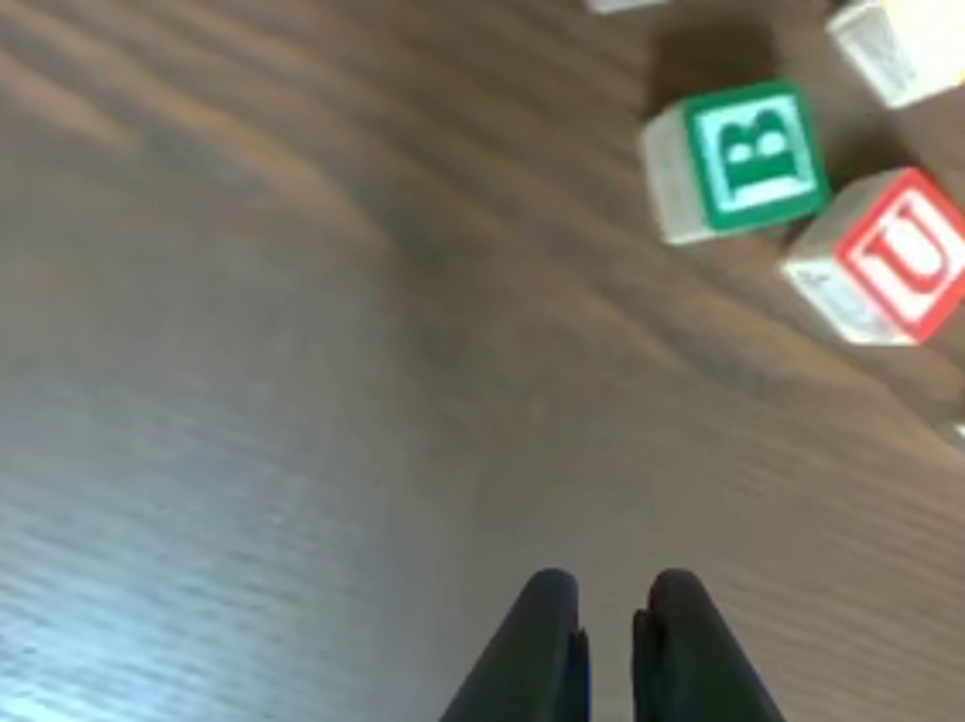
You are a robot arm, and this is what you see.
Question: In an upside-down mirrored copy of this picture, flipped only top to bottom, which half holds the wooden letter block near <891, 258>: left or right?
1: right 2: left
Answer: 1

Question: If a spotlight crossed the photo starting at the left edge, would it light the separate green-bordered cube near <734, 148> after or before lighting the centre?
1: before 2: after
Answer: 2

Question: Scanning the photo bottom row first and moving up, which gets encountered later, the wooden letter block near <891, 258> or the separate green-bordered cube near <734, 148>?
1: the wooden letter block 2: the separate green-bordered cube
Answer: 2

Question: Printing this photo line by line beginning at the top, would the wooden letter block near <891, 258> start printing earlier than the separate green-bordered cube near <734, 148>?
1: no 2: yes
Answer: 1

Question: If a card slides sideways across the lens and the separate green-bordered cube near <734, 148> is still visible after the wooden letter block near <891, 258> is hidden, which side did the card come from, right or left?
1: right 2: left
Answer: 1

